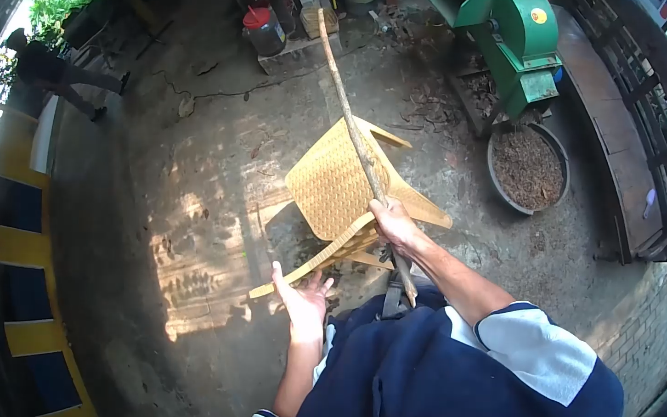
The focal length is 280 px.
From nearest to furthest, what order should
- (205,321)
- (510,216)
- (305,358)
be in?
1. (305,358)
2. (510,216)
3. (205,321)

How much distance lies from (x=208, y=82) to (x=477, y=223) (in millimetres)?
2232

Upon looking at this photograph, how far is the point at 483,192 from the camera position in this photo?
149.7 cm

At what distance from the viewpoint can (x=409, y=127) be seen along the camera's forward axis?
1.622 m

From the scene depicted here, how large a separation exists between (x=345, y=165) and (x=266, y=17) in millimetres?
1210

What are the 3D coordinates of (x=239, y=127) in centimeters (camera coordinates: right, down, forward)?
(-66.2, -57.1, 186.5)

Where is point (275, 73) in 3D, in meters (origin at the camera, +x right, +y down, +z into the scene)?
(-0.416, -0.961, 1.823)

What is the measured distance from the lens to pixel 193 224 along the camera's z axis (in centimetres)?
177.6

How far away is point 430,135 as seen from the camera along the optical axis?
5.231 feet

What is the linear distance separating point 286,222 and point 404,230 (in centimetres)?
124.3

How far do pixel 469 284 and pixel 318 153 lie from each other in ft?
2.447

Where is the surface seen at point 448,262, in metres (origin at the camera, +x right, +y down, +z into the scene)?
(0.190, 0.090, 0.432)

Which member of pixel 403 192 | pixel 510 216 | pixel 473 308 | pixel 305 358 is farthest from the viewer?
pixel 510 216

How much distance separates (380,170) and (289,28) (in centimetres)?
152.4

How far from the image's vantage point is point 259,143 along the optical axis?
1796 mm

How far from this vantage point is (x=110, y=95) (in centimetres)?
220.5

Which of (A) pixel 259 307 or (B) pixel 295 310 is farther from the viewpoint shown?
(A) pixel 259 307

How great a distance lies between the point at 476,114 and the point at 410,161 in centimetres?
55.5

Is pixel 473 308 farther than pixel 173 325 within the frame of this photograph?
No

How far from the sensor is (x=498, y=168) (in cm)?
129.2

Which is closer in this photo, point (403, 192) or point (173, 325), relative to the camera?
point (403, 192)

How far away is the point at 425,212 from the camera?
3.243ft

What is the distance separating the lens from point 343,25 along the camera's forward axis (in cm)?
194.7
